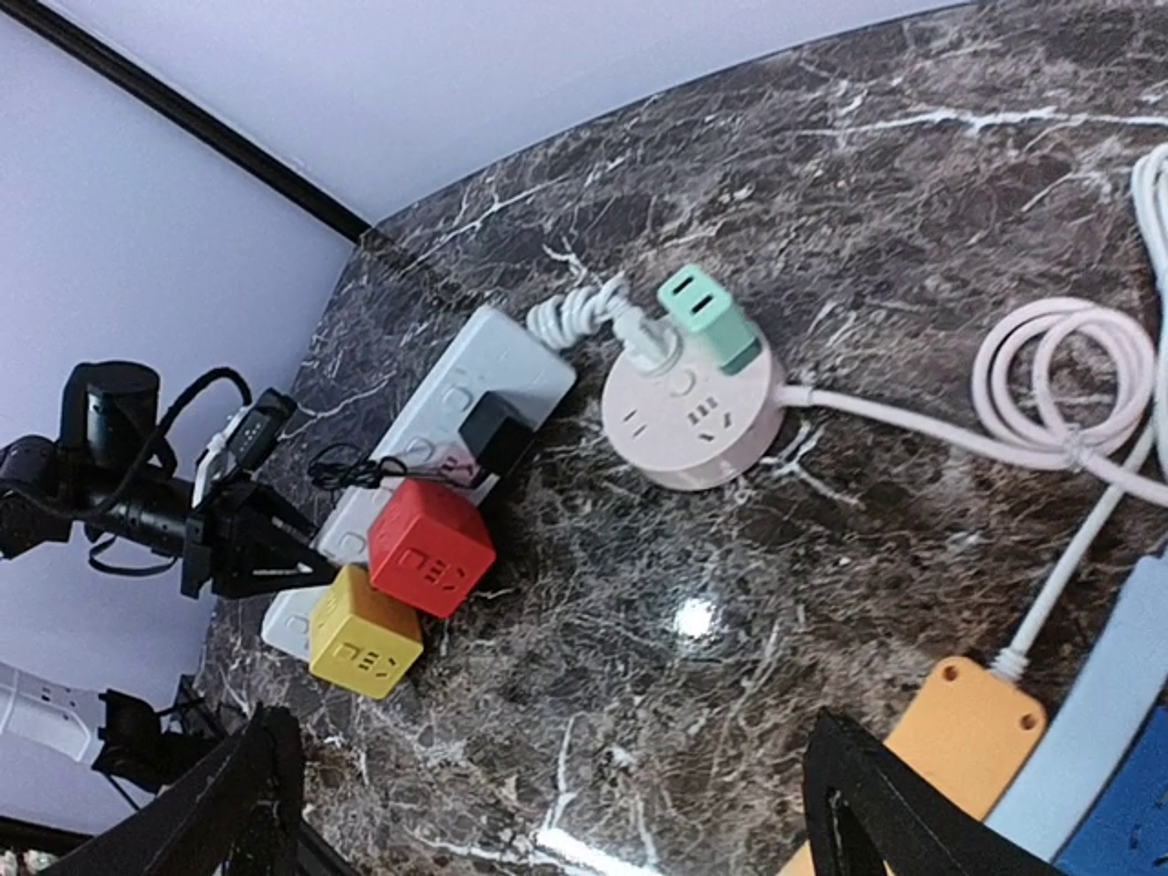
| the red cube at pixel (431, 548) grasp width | 75 mm. |
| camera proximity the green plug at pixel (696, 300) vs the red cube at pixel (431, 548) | The green plug. |
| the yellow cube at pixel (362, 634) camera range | 366 mm. |
